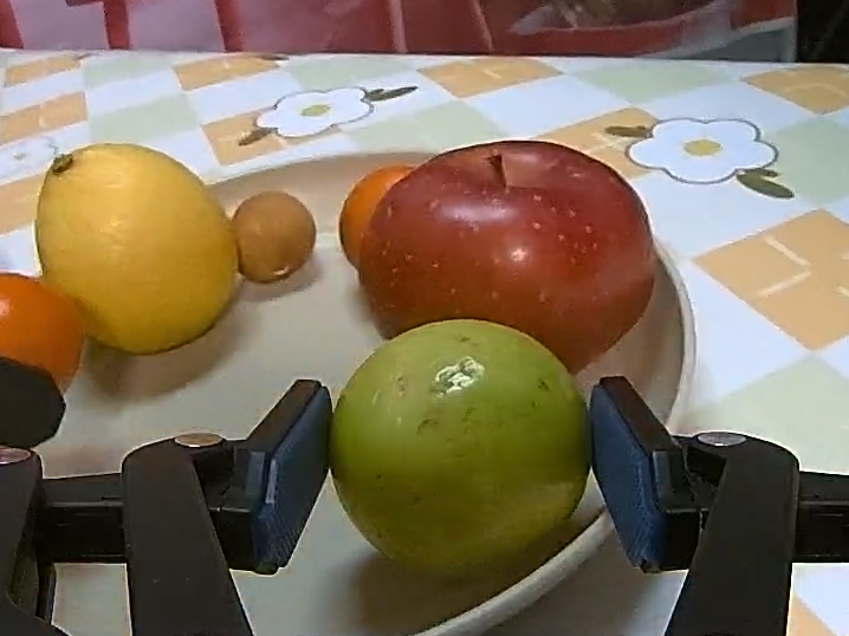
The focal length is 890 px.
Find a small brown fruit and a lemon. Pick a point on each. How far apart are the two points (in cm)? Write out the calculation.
Small brown fruit: pixel (278, 234), depth ≈ 26.4 cm
Lemon: pixel (133, 246), depth ≈ 22.1 cm
Offset in the image plane ≈ 3.1 cm
Depth offset = 26.4 - 22.1 = 4.3 cm
Distance = √(offset in the image plane² + depth offset²) = √(3.1² + 4.3²) = 5.3 cm
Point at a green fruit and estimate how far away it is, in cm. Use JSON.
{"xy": [461, 447], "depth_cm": 12.6}
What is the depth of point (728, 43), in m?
1.207
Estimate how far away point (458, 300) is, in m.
0.188
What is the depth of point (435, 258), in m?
0.191
